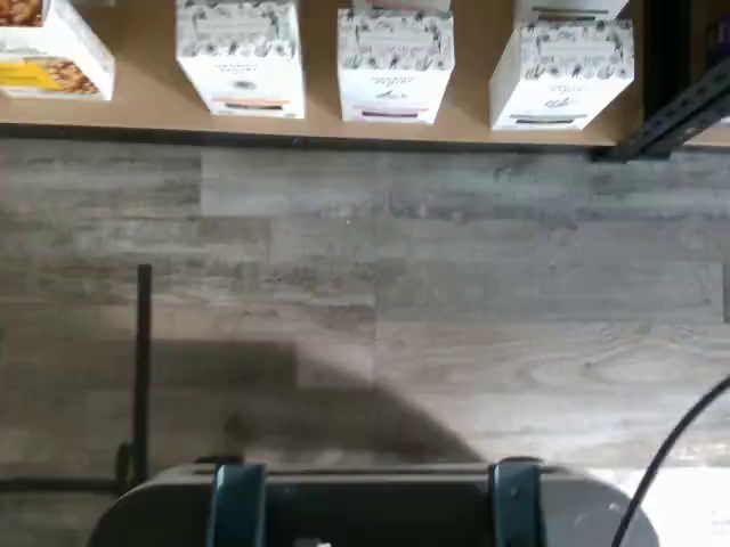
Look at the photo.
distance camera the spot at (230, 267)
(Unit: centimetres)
approximately 95.4 cm
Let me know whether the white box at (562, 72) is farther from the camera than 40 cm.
yes
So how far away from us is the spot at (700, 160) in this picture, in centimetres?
approximately 97.6 cm
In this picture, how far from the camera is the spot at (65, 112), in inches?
approximately 35.2 in
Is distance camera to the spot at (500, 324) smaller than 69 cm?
no
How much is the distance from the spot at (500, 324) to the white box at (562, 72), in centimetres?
approximately 36.2 cm
